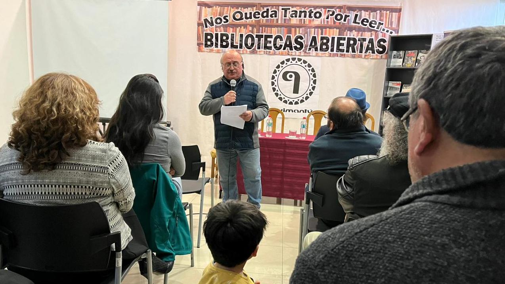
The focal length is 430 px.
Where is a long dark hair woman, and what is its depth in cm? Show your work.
Pixel: (145, 128)
Edges: (128, 82), (180, 194)
Apparent size = √((180 - 128)² + (194 - 82)²) = 123 px
Real size ≈ 67.5 cm
Depth = focal length · real size / apparent size = 430 · 67.5 / 123 = 236.0 cm
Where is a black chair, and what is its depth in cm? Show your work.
Pixel: (196, 180)
Edges: (191, 145), (199, 246)
Apparent size = √((199 - 191)² + (246 - 145)²) = 101 px
Real size ≈ 73.0 cm
Depth = focal length · real size / apparent size = 430 · 73.0 / 101 = 310.8 cm
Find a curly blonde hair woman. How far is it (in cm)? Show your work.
Pixel: (54, 121)
Edges: (21, 162), (83, 80)
Apparent size = √((83 - 21)² + (162 - 80)²) = 103 px
Real size ≈ 44.7 cm
Depth = focal length · real size / apparent size = 430 · 44.7 / 103 = 186.6 cm
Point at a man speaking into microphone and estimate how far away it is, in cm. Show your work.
Pixel: (232, 134)
Edges: (230, 51), (248, 201)
Apparent size = √((248 - 230)² + (201 - 51)²) = 151 px
Real size ≈ 121.1 cm
Depth = focal length · real size / apparent size = 430 · 121.1 / 151 = 344.9 cm
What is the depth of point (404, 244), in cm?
111.4
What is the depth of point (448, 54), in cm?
115.0
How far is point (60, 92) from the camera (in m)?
1.900
